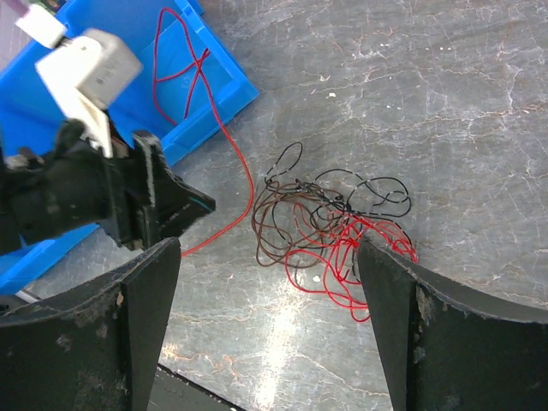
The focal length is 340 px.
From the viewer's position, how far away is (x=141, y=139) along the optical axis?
227mm

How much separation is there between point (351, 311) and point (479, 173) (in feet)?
0.57

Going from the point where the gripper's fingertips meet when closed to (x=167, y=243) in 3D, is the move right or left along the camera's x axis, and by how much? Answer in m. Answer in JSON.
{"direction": "left", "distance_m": 0.041}

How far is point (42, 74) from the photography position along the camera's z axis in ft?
0.68

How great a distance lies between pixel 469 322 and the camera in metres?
0.07

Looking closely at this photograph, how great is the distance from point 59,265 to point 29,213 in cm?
33.7

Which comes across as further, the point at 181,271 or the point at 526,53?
the point at 181,271

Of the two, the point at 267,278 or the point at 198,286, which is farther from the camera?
the point at 198,286

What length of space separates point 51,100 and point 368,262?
550mm

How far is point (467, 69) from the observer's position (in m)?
0.32

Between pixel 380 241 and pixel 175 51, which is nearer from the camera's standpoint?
pixel 380 241

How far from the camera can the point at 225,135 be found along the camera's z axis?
0.42 m

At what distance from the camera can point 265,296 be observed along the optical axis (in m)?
0.36

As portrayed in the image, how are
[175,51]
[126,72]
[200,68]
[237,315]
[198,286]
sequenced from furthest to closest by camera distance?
[175,51]
[200,68]
[198,286]
[237,315]
[126,72]

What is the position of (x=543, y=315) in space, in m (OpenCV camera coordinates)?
(0.053, 0.022, 0.065)

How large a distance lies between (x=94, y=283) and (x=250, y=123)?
338mm

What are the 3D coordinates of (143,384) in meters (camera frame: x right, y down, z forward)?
(-0.042, 0.057, 0.107)

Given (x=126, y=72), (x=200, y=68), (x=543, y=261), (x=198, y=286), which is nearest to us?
(x=126, y=72)

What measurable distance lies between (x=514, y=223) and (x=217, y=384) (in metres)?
0.33

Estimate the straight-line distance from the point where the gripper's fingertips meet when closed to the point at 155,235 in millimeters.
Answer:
141

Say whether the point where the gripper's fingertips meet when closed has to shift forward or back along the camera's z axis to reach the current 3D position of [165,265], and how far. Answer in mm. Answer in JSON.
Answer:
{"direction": "back", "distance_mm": 19}

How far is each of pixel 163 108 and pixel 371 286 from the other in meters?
0.42

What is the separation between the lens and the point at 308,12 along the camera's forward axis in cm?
41.0

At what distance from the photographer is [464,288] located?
3.51 inches

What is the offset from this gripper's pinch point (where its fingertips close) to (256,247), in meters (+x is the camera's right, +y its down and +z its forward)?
(-0.016, 0.028, 0.224)

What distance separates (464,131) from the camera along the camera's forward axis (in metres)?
0.31

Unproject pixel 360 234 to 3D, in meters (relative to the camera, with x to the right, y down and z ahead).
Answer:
(0.086, 0.028, 0.331)
